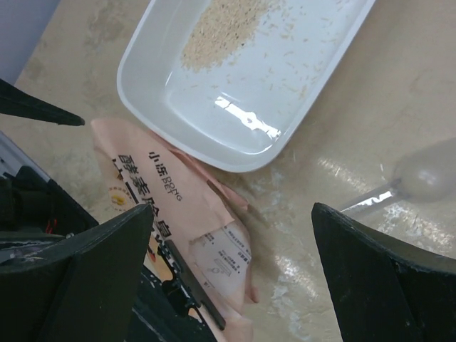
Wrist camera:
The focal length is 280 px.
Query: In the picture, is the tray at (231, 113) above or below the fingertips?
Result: The tray at (231, 113) appears above the fingertips in the picture.
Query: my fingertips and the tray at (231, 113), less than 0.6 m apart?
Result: Yes
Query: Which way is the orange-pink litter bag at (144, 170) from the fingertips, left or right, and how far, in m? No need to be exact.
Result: I'd say 0.09 m to the left.
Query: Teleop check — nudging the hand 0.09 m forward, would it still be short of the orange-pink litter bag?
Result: Yes
